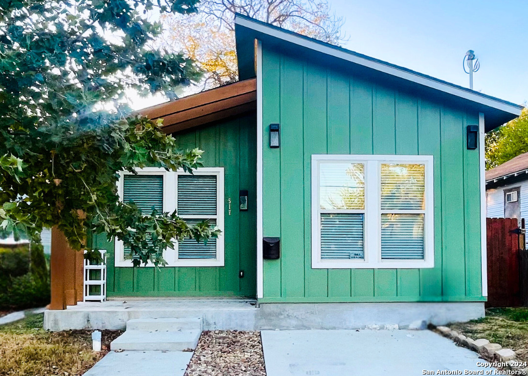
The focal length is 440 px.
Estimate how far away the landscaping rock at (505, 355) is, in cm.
368.2
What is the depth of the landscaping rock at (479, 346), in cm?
407.0
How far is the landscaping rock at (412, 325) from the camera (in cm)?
489.5
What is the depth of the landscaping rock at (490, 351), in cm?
387.9
